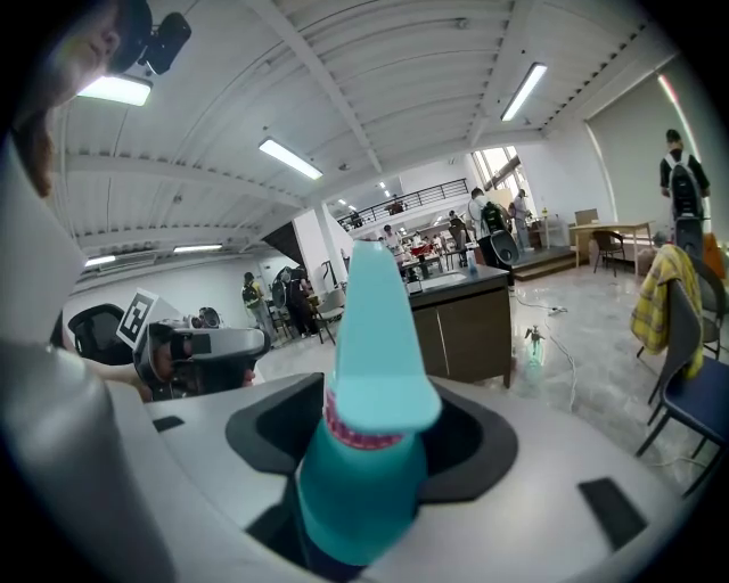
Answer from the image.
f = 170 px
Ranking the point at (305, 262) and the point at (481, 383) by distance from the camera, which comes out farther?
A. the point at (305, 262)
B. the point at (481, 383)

A

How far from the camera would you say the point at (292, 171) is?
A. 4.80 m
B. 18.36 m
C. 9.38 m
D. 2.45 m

D

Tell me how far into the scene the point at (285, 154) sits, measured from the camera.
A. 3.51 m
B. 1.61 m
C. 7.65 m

B

